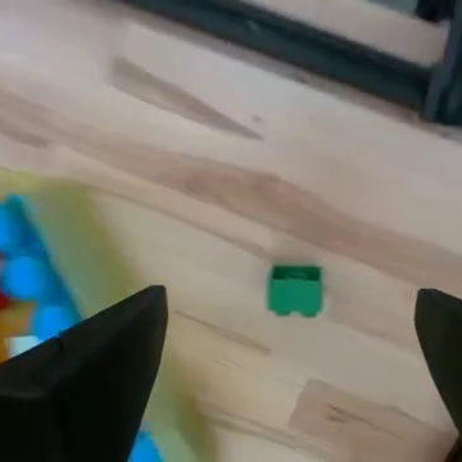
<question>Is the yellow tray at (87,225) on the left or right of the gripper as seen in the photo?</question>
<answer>Left</answer>
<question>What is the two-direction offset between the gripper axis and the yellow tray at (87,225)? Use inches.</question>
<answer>Left 5.0 in, down 1.6 in</answer>
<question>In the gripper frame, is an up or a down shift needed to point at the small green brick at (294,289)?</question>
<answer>Down</answer>
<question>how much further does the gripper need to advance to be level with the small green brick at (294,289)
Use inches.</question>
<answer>~5.0 in</answer>
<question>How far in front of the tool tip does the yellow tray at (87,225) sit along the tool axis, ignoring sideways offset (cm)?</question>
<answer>~17.6 cm</answer>
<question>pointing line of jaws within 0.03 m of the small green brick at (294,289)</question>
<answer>No</answer>
